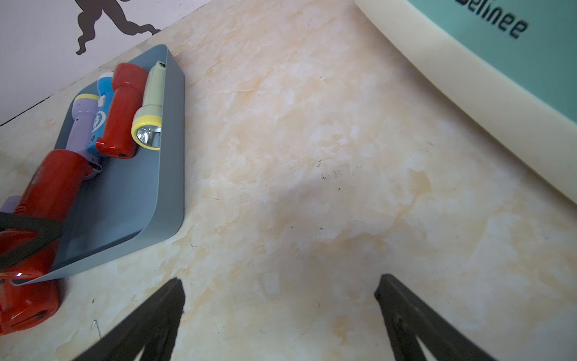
What is the projected distance from the fingertips to the grey-blue tray at pixel 127,211 along the approach direction?
A) 66 mm
B) 137 mm
C) 286 mm
B) 137 mm
Do you need to move left to be aligned with the grey-blue tray at pixel 127,211?
A) Yes
B) No
A) Yes
